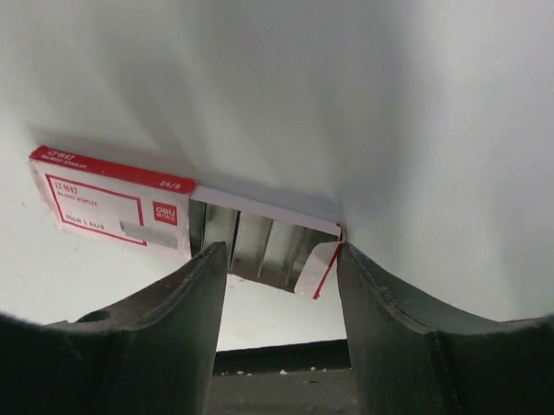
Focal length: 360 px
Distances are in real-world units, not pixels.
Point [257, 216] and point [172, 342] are 6.9 cm apart.
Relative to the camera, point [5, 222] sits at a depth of 19.5 cm.
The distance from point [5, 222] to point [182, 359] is 16.9 cm.
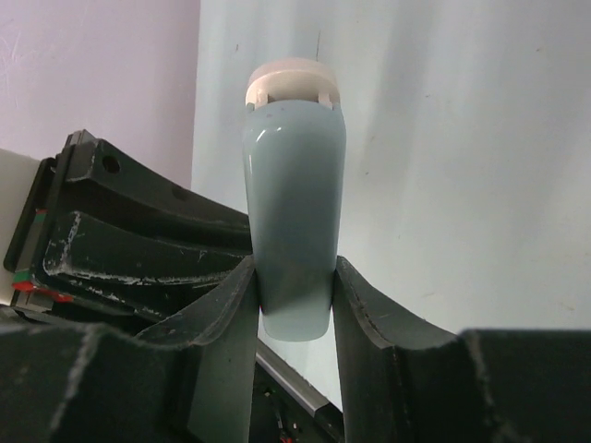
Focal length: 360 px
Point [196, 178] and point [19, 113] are 21.9 cm apart.
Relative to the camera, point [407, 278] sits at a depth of 26.6 cm.
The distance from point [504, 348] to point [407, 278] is 24.3 cm.
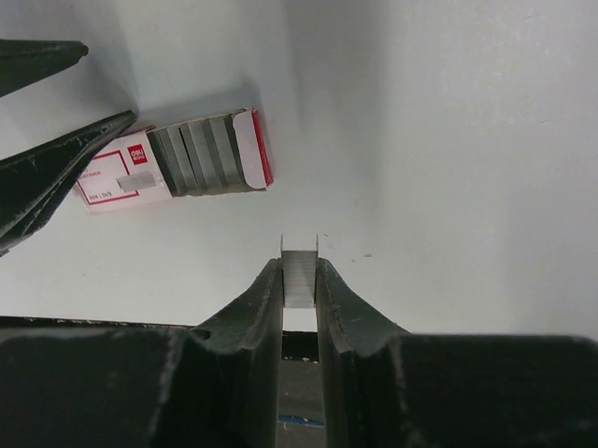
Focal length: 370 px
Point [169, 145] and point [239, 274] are 8.8 cm apart.
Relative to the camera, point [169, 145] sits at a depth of 19.4 cm.
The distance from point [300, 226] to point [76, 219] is 16.3 cm.
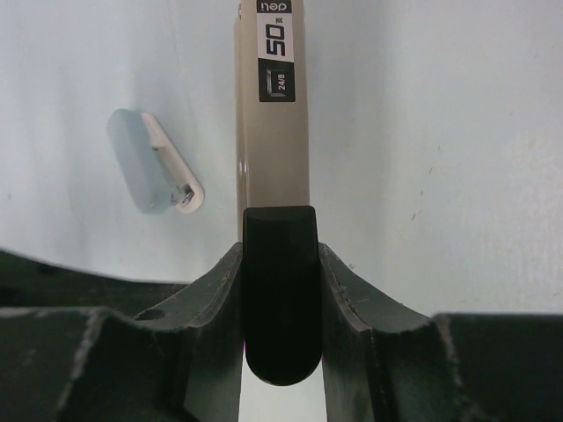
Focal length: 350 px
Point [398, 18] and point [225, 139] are 15.6 cm apart.
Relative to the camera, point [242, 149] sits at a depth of 12.8 cm.
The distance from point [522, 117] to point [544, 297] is 10.4 cm.
